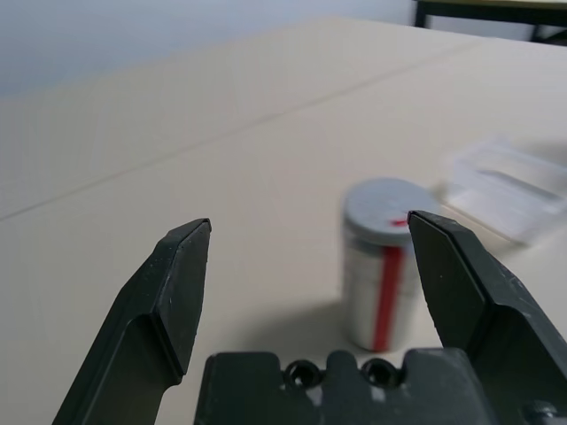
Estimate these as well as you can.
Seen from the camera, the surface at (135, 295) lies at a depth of 83mm.
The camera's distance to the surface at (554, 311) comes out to 259mm.
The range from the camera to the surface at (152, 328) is 81mm.
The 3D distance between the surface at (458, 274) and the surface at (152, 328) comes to 77mm.
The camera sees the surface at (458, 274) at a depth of 90mm.
